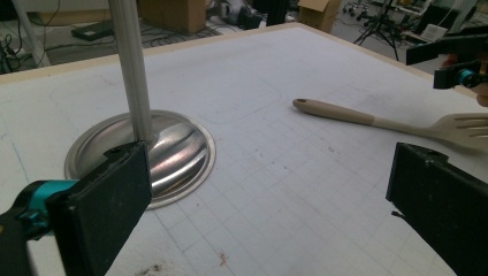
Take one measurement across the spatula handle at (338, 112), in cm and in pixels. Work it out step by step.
Physical size ≈ 12.0 cm
Edge pixels: (292, 102), (373, 120)
Size in the image = √((373 - 292)² + (120 - 102)²) = 83 px
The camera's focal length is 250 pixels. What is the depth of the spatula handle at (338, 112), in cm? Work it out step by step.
Depth = focal length · physical size / size in the image = 250 · 12.0 / 83 = 36.1 cm
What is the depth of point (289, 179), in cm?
26.5
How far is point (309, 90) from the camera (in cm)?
42.3
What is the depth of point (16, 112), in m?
0.291
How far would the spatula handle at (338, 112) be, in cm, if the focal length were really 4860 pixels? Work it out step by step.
Depth = focal length · physical size / size in the image = 4860 · 12.0 / 83 = 702.7 cm
